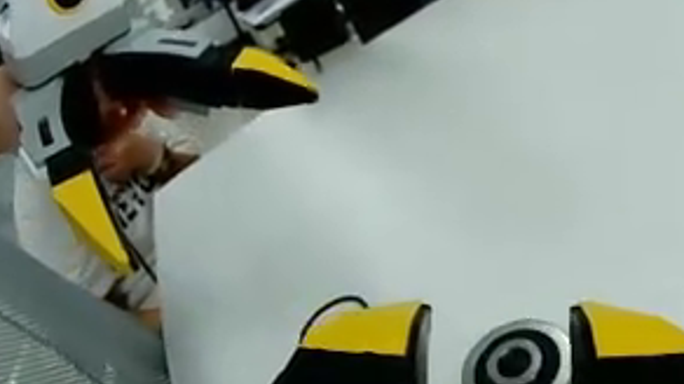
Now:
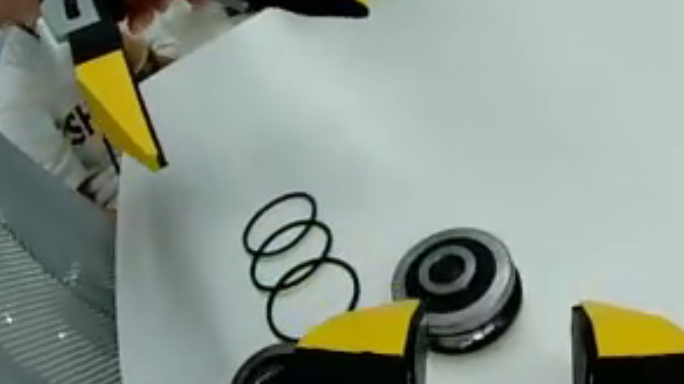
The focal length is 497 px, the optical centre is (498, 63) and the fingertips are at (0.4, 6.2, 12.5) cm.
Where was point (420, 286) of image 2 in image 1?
[489, 379]
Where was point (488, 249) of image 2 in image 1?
[551, 339]
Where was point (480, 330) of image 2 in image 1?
out of view
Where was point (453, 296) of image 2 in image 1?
out of view
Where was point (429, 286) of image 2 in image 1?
[498, 380]
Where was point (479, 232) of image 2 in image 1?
[539, 323]
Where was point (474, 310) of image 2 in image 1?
out of view
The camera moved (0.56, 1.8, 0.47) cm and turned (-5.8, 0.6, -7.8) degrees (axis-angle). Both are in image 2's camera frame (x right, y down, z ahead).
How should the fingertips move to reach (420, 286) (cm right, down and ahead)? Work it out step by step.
In image 1: (489, 379)
Lens distortion: too large to triangulate
Depth by eye ≈ 14.9 cm
Right of the camera ≈ -2.5 cm
Down from the camera ≈ 7.3 cm
From the fingertips = (right, down, depth) - fingertips = (-2.5, 7.3, 14.9) - (0.4, 6.2, 12.5) = (-2.9, 1.1, 2.4) cm
Would closing now pinch that exact spot? no
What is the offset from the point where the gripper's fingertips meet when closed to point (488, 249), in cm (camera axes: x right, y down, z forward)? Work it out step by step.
In image 1: (551, 339)
Lens distortion: too large to triangulate
Depth by eye ≈ 15.7 cm
Right of the camera ≈ -0.3 cm
Down from the camera ≈ 6.2 cm
From the fingertips = (right, down, depth) - fingertips = (-0.3, 6.2, 15.7) - (0.4, 6.2, 12.5) = (-0.7, 0.0, 3.2) cm
Would closing now pinch that exact spot? no
